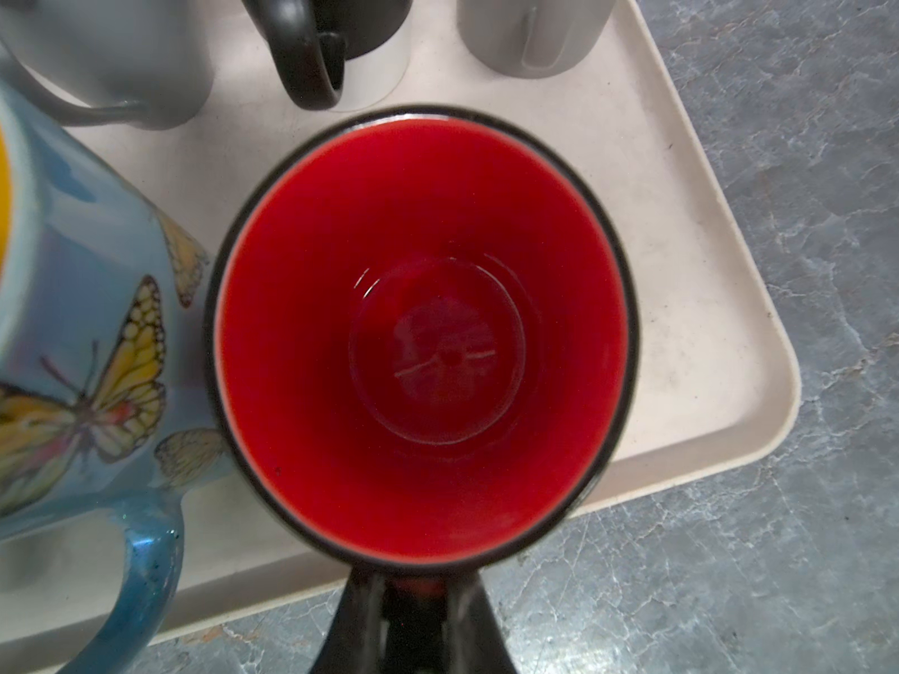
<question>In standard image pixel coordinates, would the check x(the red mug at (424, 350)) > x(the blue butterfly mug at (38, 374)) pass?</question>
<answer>yes</answer>
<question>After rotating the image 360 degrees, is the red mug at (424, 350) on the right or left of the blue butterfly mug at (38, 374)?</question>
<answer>right</answer>
